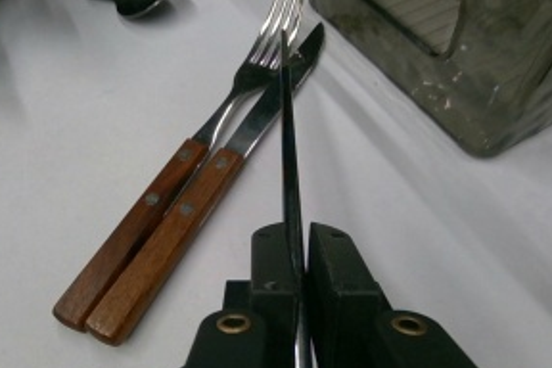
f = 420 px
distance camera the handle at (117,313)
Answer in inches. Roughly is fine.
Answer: Looks like 6 in.
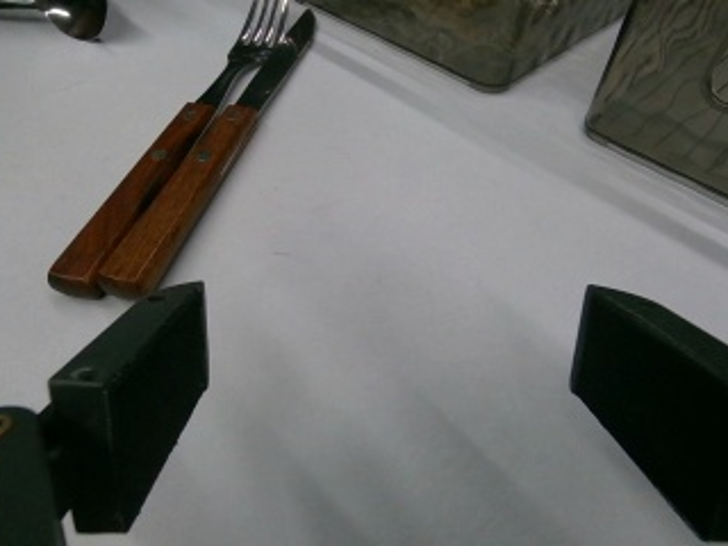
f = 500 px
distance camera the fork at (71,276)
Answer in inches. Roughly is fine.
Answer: Looks like 6 in.
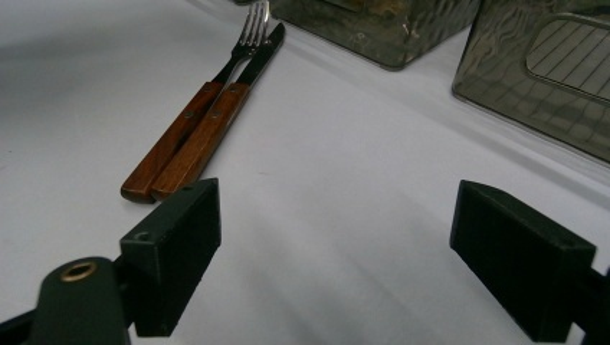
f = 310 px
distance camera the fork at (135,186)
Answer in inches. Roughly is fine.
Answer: Looks like 6 in.
